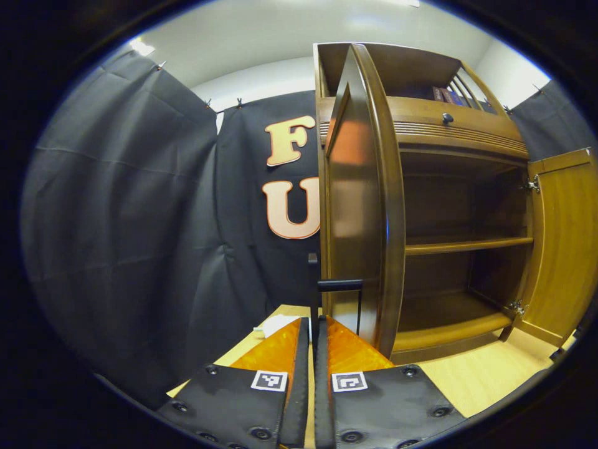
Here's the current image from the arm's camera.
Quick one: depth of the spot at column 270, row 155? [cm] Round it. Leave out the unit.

103

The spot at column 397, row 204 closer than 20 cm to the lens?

yep

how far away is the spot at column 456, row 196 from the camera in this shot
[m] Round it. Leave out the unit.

0.59

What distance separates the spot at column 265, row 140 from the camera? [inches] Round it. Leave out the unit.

41

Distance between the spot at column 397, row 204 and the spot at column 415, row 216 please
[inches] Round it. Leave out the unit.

25

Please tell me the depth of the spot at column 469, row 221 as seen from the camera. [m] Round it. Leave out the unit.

0.58

